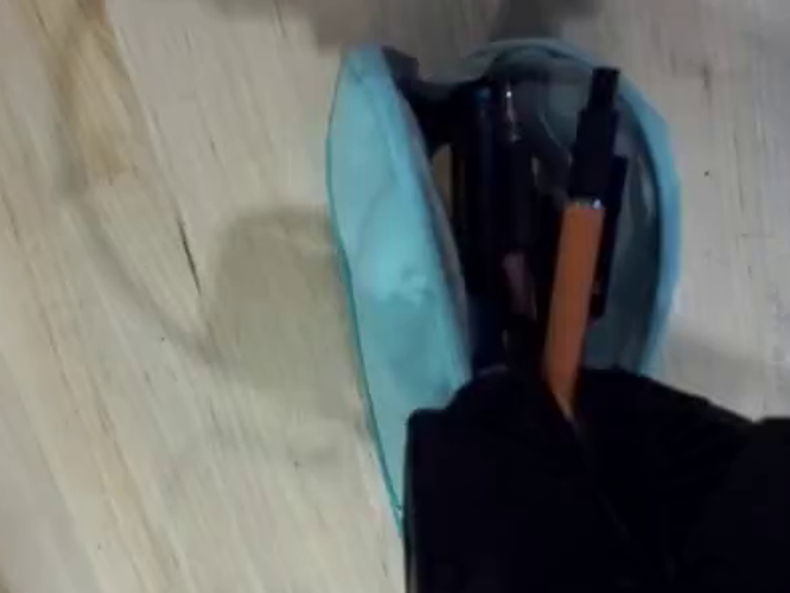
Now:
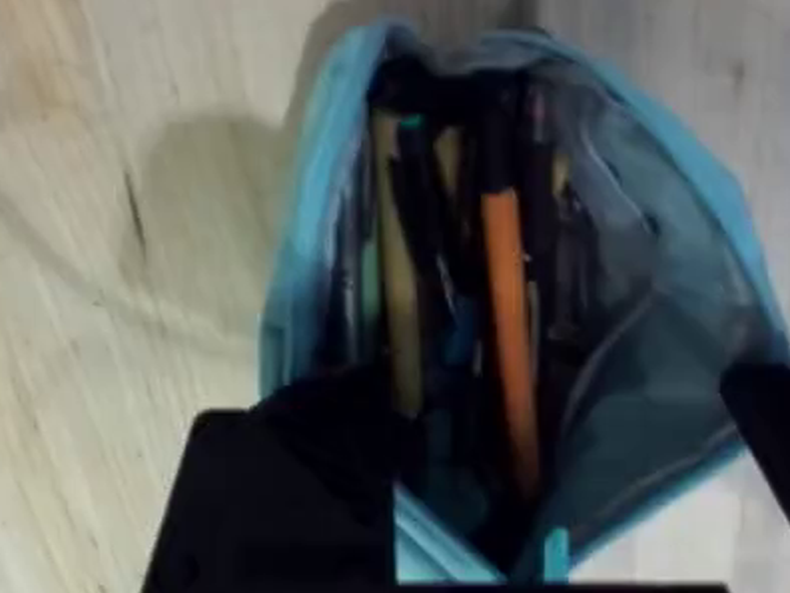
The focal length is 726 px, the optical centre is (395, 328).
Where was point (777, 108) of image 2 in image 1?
[747, 101]
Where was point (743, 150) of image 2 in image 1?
[722, 143]
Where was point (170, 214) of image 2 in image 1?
[218, 253]
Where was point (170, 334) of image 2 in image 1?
[226, 359]
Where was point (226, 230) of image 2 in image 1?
[266, 262]
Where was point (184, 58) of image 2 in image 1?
[219, 121]
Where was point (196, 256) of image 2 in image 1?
[242, 287]
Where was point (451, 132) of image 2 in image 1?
[446, 148]
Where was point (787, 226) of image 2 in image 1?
[778, 208]
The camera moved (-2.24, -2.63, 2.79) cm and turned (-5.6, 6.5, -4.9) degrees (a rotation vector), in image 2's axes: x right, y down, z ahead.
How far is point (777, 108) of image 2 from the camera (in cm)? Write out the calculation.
Match in image 1: (747, 101)
Lens distortion: small
Without the rotation = (747, 101) rotated by (5.6, -6.5, 4.9) degrees = (680, 61)
Shift in x = 680 - 777 = -97 px
Pixels from centre = 680 - 395 = 285 px
Depth = (focal length × move right - pixels from centre × move ahead) / shift = (726 × (-2.24) - 285 × 2.79) / (-97) = (-1626.24 - 795.15) / (-97) = -2421.39 / (-97) = 25.0 cm
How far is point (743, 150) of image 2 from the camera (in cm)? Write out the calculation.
Match in image 1: (722, 143)
Lens distortion: small
Without the rotation = (722, 143) rotated by (5.6, -6.5, 4.9) degrees = (652, 101)
Shift in x = 652 - 743 = -91 px
Pixels from centre = 652 - 395 = 257 px
Depth = (focal length × move right - pixels from centre × move ahead) / shift = (726 × (-2.24) - 257 × 2.79) / (-91) = (-1626.24 - 717.03) / (-91) = -2343.27 / (-91) = 25.8 cm
